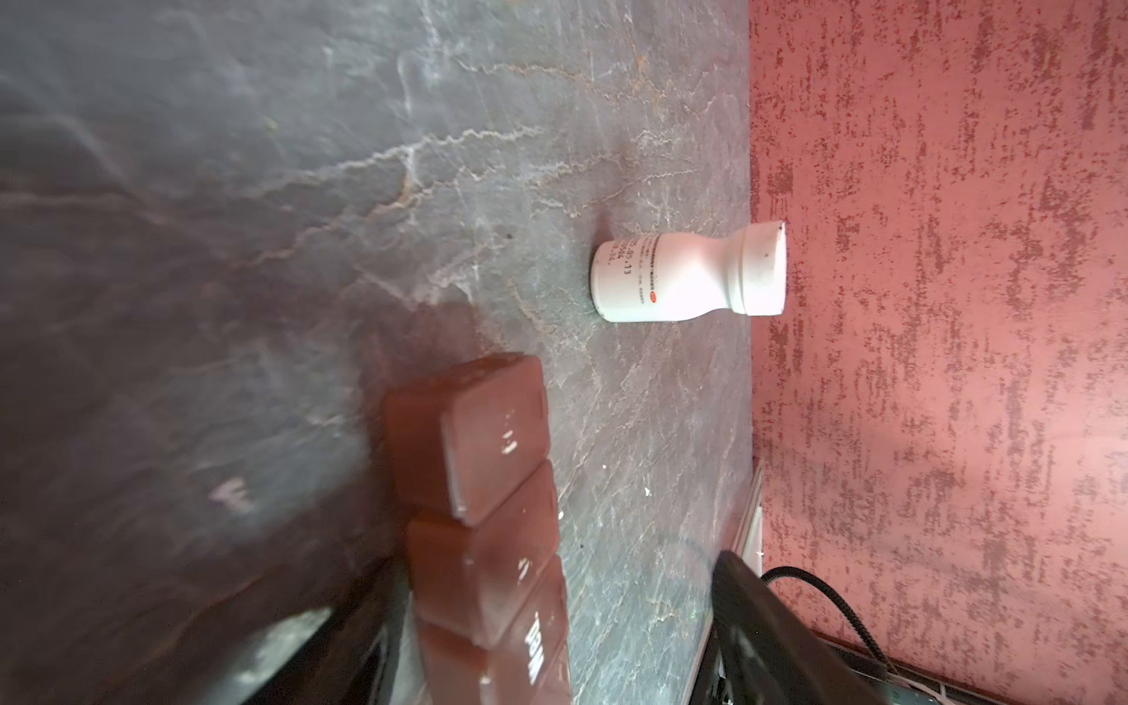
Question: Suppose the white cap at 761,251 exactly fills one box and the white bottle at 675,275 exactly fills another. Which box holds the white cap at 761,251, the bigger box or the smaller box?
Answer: the smaller box

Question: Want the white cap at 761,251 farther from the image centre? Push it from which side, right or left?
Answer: left

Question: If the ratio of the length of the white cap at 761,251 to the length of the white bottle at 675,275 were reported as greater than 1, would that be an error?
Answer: yes

